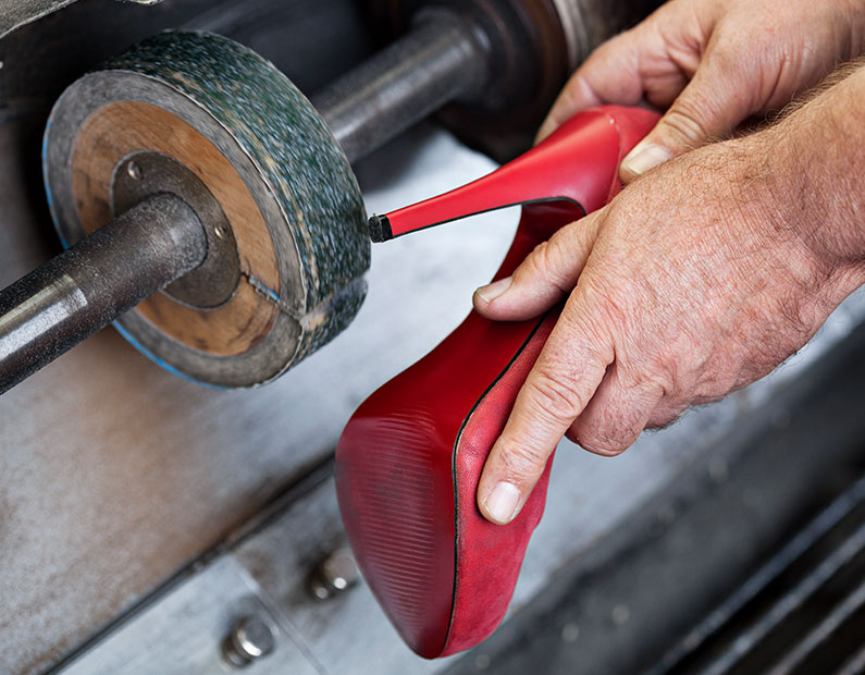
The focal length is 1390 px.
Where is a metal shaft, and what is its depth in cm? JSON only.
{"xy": [404, 82], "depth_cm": 63.5}
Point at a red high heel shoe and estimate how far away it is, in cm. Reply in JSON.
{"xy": [467, 406], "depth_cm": 50.5}
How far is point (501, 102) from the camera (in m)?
0.712
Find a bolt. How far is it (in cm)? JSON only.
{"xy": [249, 641], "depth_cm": 59.5}
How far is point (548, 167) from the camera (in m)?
0.547
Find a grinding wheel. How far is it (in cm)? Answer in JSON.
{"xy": [233, 193], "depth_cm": 52.1}
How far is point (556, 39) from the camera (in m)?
0.666
